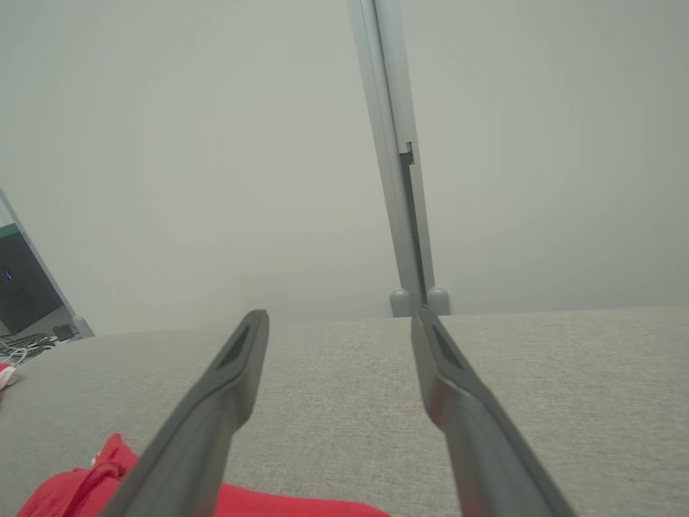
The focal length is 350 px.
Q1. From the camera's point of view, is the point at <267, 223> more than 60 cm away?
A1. Yes.

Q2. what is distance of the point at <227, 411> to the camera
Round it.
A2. Measured from the camera, the point at <227, 411> is 7 cm away.

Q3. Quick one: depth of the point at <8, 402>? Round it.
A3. Relative to the camera, the point at <8, 402> sits at a depth of 37 cm.

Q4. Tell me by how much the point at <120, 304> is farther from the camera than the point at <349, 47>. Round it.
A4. The distance from the camera to the point at <120, 304> exceeds that to the point at <349, 47> by 40 cm.

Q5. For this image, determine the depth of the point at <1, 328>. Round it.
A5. The distance from the camera to the point at <1, 328> is 172 cm.

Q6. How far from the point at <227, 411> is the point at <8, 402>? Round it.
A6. The actual distance between the point at <8, 402> and the point at <227, 411> is close to 49 cm.

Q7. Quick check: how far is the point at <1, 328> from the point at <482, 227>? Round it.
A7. The real-world distance between the point at <1, 328> and the point at <482, 227> is approximately 235 cm.

